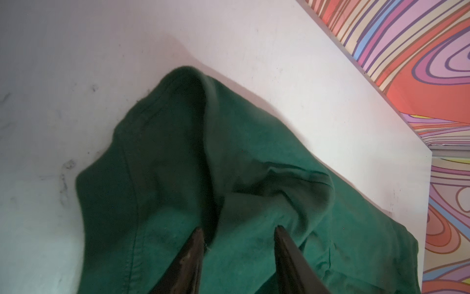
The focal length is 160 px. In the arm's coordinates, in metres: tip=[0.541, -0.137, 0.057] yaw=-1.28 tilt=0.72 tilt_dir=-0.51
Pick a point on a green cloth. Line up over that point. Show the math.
Green cloth: at (204, 162)
Going straight down, the gripper lands at: (210, 217)
Gap right in the picture ≈ -0.004 m
Gap up in the picture ≈ 0.039 m
Picture right, in the arm's axes = (cos(yaw), sin(yaw)) = (cos(-1.28), sin(-1.28)) = (0.287, -0.958)
Picture up, in the arm's axes = (-sin(yaw), cos(yaw)) = (0.958, 0.287)
Move = gap right · picture right + gap up · picture up = -0.004 · (0.287, -0.958) + 0.039 · (0.958, 0.287) = (0.036, 0.015) m
Goal = tip + move = (0.541, -0.137) + (0.036, 0.015) = (0.577, -0.122) m
Distance to move = √(0.036² + 0.015²) = 0.039 m
Lined up already (within 0.02 m)? 0.039 ≥ 0.02, so no
